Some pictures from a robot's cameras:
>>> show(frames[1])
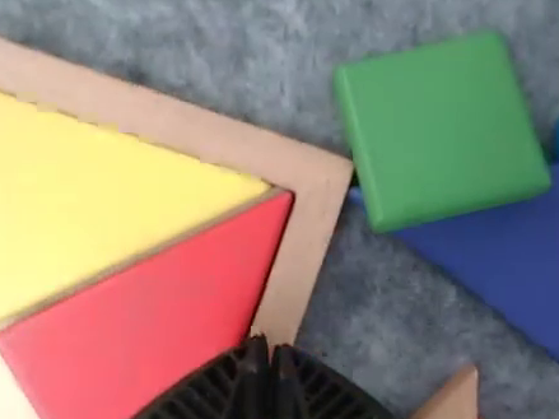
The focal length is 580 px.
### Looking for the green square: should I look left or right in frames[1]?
right

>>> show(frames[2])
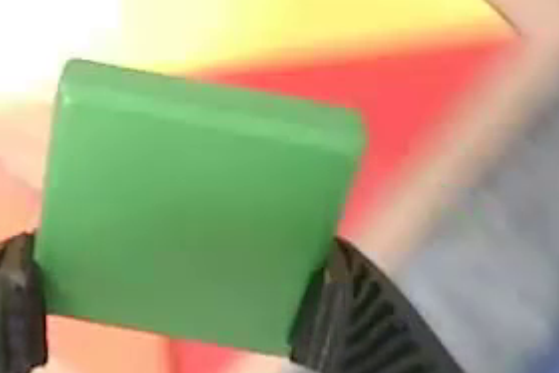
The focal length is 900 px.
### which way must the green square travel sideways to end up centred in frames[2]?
right

